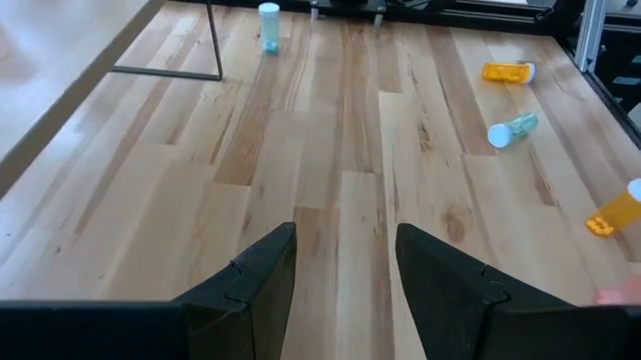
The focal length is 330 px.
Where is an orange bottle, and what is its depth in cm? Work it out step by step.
Pixel: (499, 71)
Opposite edges: (482, 73), (534, 73)
Size in pixels = 534 - 482 = 52 px
True size ≈ 6.8 cm
Depth = focal length × true size / size in pixels = 330 × 6.8 / 52 = 43.2 cm
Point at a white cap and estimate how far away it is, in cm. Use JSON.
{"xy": [499, 131], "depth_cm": 36.6}
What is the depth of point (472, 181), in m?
0.342
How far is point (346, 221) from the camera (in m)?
0.301
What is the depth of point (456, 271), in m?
0.071
